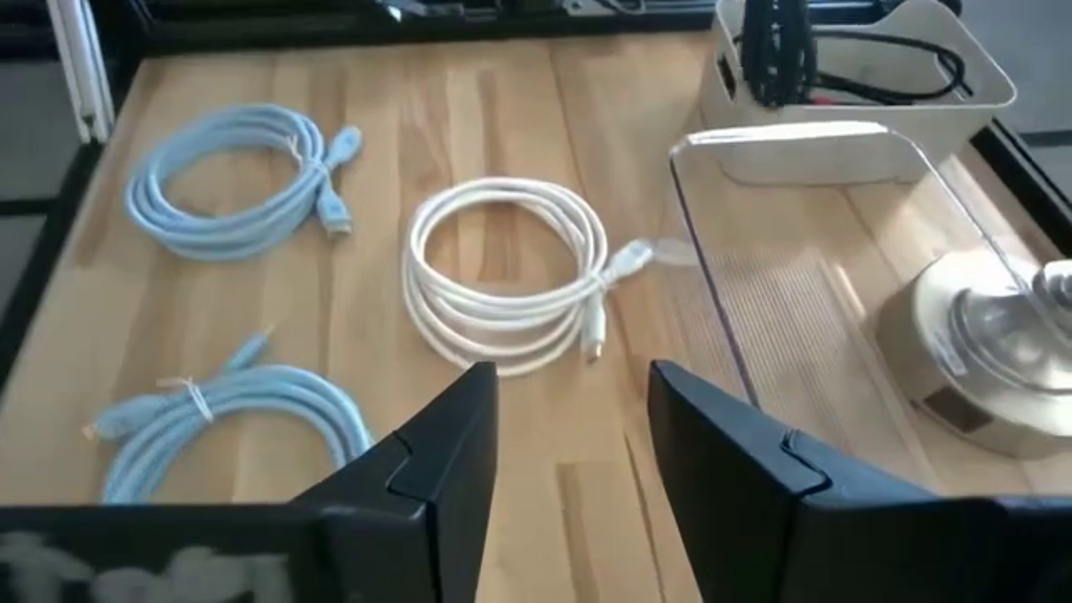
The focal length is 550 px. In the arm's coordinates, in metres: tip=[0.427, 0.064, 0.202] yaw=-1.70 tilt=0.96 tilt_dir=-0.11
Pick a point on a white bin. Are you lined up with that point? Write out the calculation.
White bin: pixel (940, 123)
Going straight down, the gripper lands at: (563, 566)
Error right in the image ≈ 0.280 m
Error up in the image ≈ 0.281 m
Image right, in the arm's axes = (cos(yaw), sin(yaw)) = (cos(-1.70), sin(-1.70)) = (-0.129, -0.992)
Image up, in the arm's axes = (-sin(yaw), cos(yaw)) = (0.992, -0.129)
Move = error right × image right + error up × image up = 0.280 × (-0.129, -0.992) + 0.281 × (0.992, -0.129) = (0.243, -0.314) m
New position = tip + move = (0.427, 0.064) + (0.243, -0.314) = (0.670, -0.250) m
Distance to move = √(0.243² + (-0.314)²) = 0.397 m
Lined up (within 0.02 m)? 0.397 ≥ 0.02, so no
